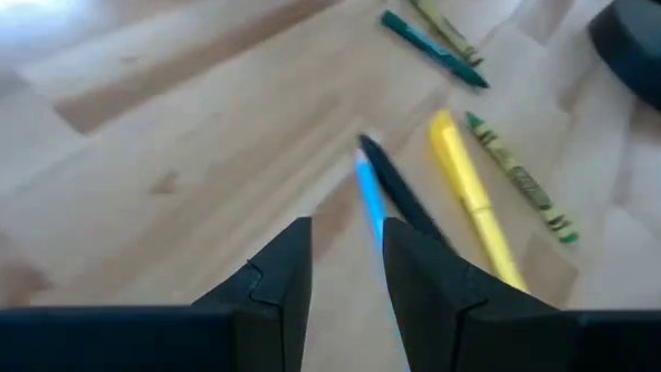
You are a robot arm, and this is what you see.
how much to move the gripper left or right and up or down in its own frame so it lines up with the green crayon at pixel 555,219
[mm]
Right 135mm; down 46mm

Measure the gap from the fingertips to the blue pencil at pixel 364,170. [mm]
84mm

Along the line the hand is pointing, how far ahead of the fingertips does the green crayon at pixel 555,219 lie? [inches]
4.0in

